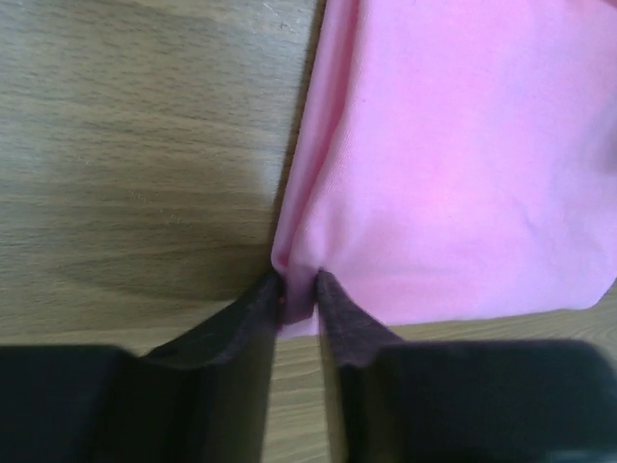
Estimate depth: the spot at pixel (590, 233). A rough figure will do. 20 cm
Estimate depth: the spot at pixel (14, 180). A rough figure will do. 10 cm
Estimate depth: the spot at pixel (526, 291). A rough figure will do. 20 cm
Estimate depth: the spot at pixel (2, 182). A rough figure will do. 10 cm
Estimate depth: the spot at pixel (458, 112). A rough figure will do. 14 cm
